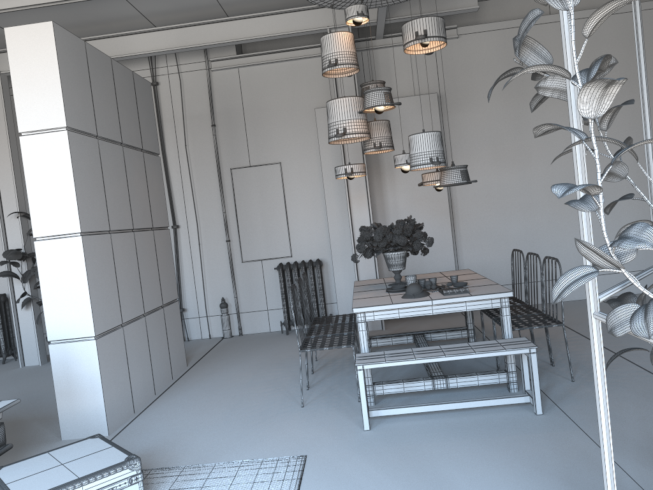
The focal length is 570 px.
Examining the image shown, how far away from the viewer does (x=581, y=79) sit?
1344 millimetres

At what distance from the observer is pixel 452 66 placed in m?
7.68

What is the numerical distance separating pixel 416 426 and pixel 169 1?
570 cm

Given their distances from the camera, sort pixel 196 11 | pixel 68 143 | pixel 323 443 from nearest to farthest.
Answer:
1. pixel 323 443
2. pixel 68 143
3. pixel 196 11

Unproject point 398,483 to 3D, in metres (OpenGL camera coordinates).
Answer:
(0.40, -1.33, -3.15)

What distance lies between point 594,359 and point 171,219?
23.1 feet

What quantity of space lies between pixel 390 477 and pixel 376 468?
0.49 feet

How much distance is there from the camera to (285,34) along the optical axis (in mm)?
7113

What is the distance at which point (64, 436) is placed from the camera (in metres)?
4.49

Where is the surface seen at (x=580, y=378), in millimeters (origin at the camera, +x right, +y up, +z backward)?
(2036, -1071, -4531)

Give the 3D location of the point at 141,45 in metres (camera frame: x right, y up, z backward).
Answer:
(-2.38, 2.57, -7.28)

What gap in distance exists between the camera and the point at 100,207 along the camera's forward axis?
4765mm

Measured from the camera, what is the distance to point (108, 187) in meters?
4.96

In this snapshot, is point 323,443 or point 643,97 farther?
point 323,443

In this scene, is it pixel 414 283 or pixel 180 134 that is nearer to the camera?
pixel 414 283

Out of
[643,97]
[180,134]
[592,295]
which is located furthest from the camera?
[180,134]

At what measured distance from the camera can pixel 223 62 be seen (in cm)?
784

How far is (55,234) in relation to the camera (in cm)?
441

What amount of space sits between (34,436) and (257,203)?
4.18 meters

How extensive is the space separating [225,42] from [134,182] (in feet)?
8.53

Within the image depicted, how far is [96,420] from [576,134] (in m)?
4.29

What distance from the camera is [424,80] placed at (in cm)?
772

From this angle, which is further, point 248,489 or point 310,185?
point 310,185
